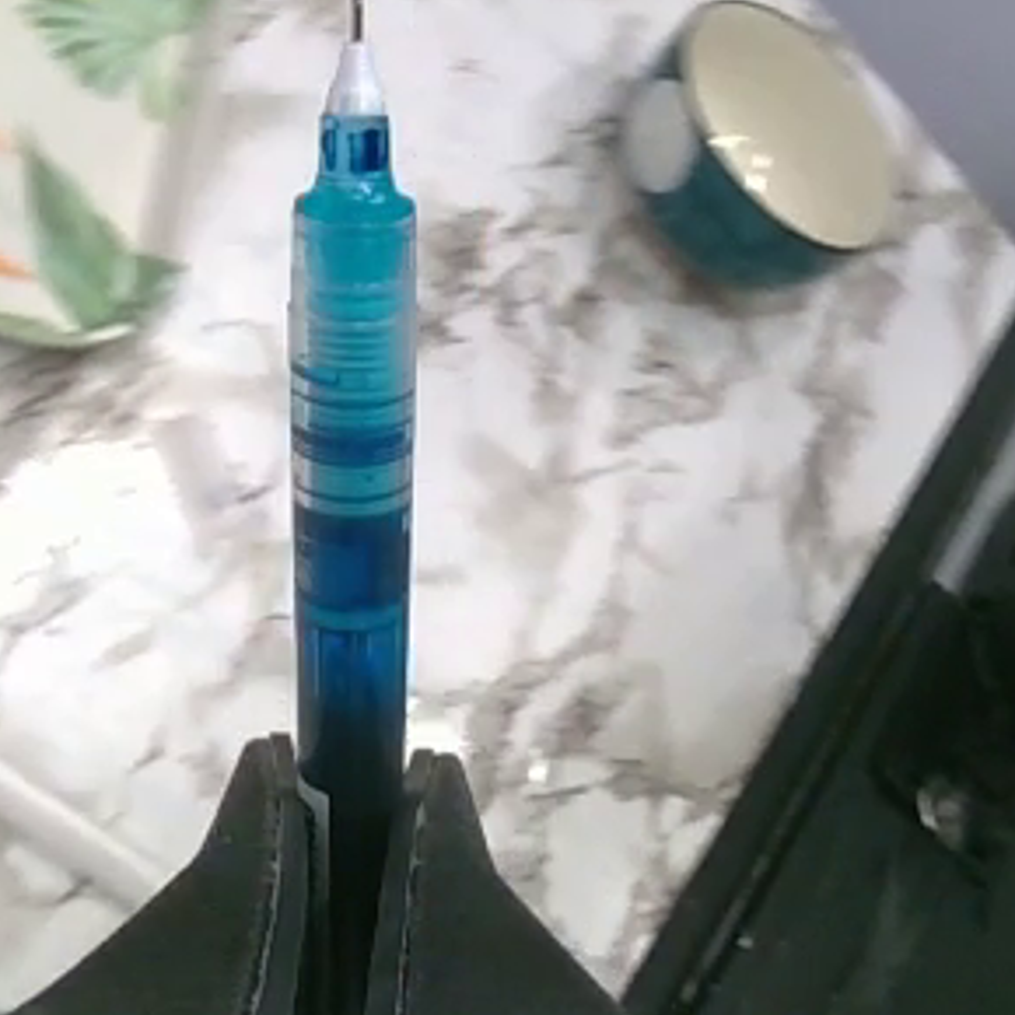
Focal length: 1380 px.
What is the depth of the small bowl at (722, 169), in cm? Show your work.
Real span ≈ 10.6 cm
Edge pixels: (680, 26), (826, 269)
Span in the image = sqrt((826 - 680)^2 + (269 - 26)^2) = 283 px
Distance = focal length * real span / span in the image = 1380 * 10.6 / 283 = 51.7 cm
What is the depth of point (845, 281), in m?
0.624
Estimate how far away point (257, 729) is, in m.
0.392
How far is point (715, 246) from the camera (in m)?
0.528
